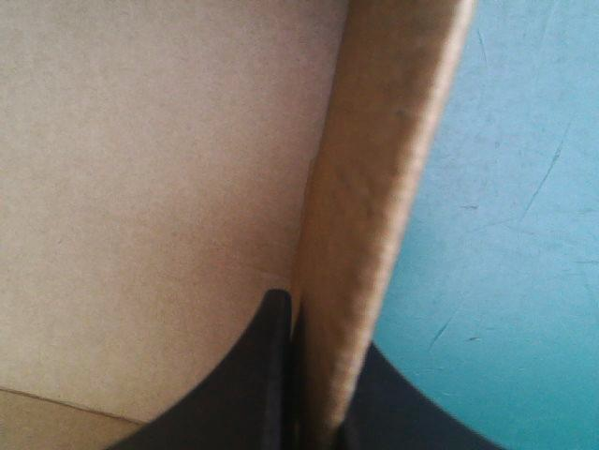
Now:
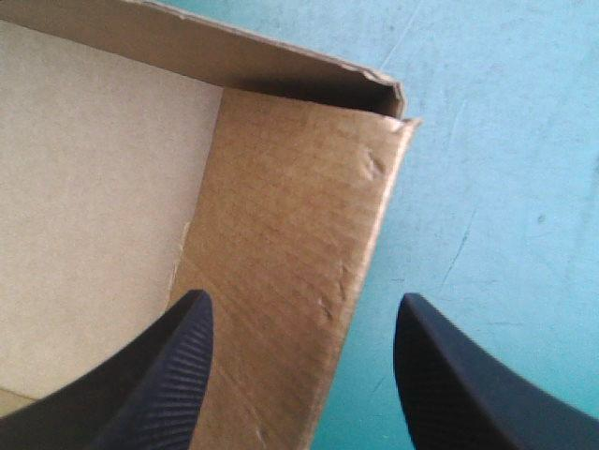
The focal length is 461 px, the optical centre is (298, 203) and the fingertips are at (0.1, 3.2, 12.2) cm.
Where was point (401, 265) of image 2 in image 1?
[474, 190]
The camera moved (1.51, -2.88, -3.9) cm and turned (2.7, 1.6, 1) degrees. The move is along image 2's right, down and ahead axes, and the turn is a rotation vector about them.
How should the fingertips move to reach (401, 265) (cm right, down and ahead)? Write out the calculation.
Match in image 1: (474, 190)
Lens distortion: small
Without the rotation = (474, 190) rotated by (-2.7, -1.6, -1) degrees = (459, 209)
Parallax in x = 459 - 401 = 58 px
Pixels from centre = 459 - 298 = 161 px
Depth = (focal length · move right - pixels from centre · move ahead) / parallax = (461 · 1.51 - 161 · (-3.9)) / 58 = (696.11 - (-627.9)) / 58 = 1324.01 / 58 = 22.8 cm
Right of the camera = (x - centre x) · depth / focal length = (401 - 298) · 22.8 / 461 = 5.1 cm
Down from the camera = (y - centre y) · depth / focal length = (265 - 203) · 22.8 / 461 = 3.1 cm
From the fingertips = (right, down, depth) - fingertips = (5.1, 3.1, 22.8) - (0.1, 3.2, 12.2) = (5.0, -0.1, 10.6) cm
Between the fingers? no
